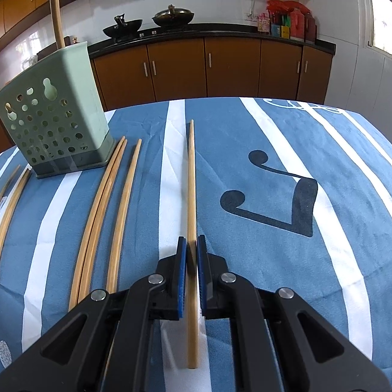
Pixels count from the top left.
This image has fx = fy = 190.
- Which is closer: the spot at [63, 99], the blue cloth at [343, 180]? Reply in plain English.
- Between the spot at [63, 99] and the blue cloth at [343, 180], the one more in the foreground is the spot at [63, 99].
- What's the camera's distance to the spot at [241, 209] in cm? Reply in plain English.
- As far as I can tell, the spot at [241, 209] is 15.0cm from the camera.
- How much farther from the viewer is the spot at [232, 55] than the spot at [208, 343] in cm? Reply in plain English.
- The difference in camera distance, the spot at [232, 55] minus the spot at [208, 343], is 92.4cm.
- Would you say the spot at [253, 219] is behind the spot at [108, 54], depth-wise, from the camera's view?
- No.
